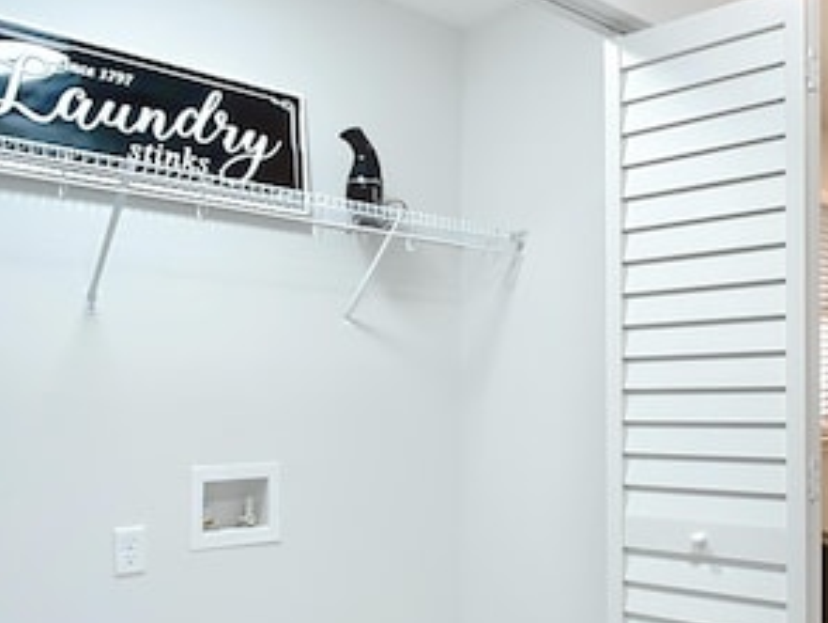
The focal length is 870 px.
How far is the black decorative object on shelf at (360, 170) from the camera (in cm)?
266.2
